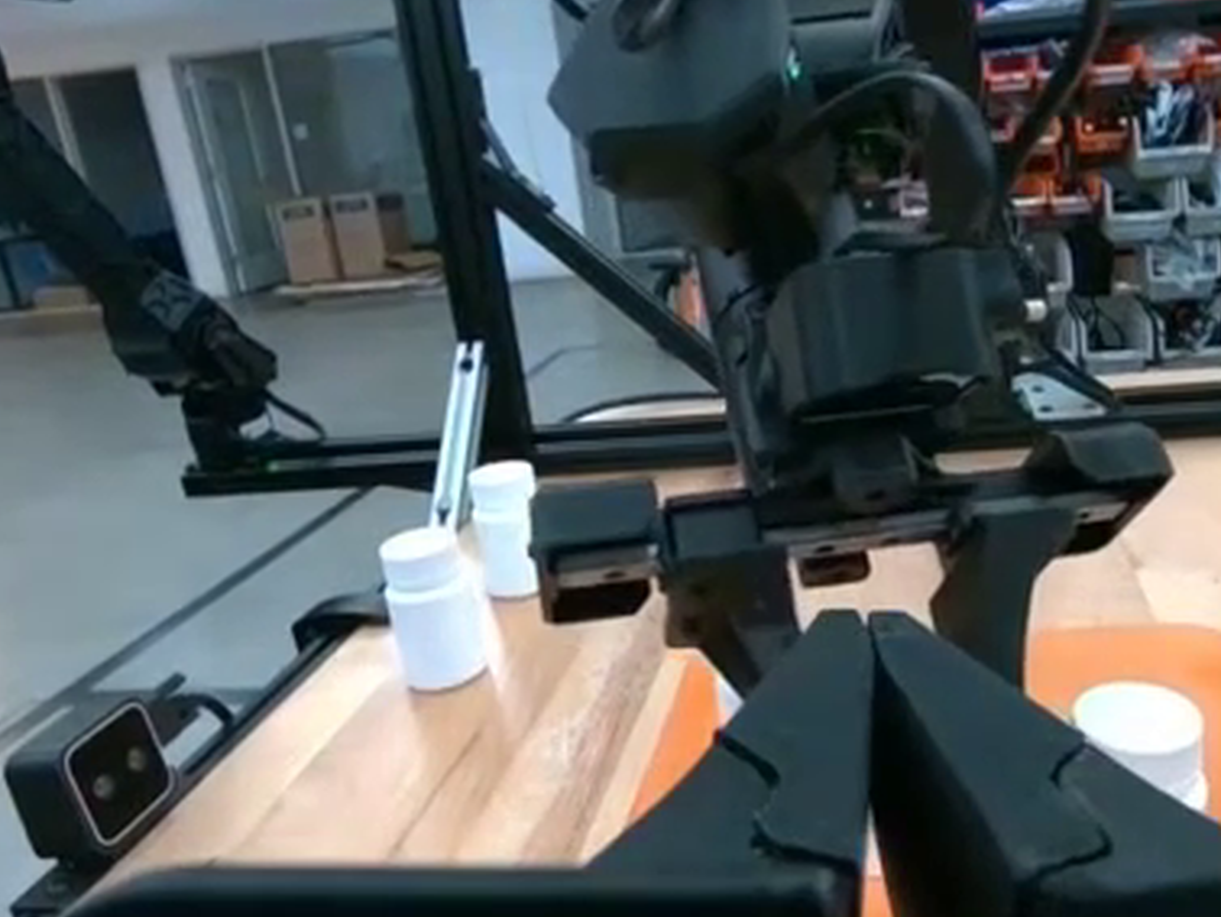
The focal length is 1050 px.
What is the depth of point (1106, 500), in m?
0.31
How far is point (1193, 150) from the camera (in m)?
2.22
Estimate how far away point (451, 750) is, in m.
0.45
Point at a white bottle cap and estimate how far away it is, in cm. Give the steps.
Location: (1135, 720)
Endpoints: (1086, 691), (1203, 761)
Apparent size = √((1203 - 1086)² + (761 - 691)²) = 136 px
Actual size ≈ 3.7 cm
Distance from the camera = focal length × actual size / apparent size = 1050 × 3.7 / 136 = 28.6 cm
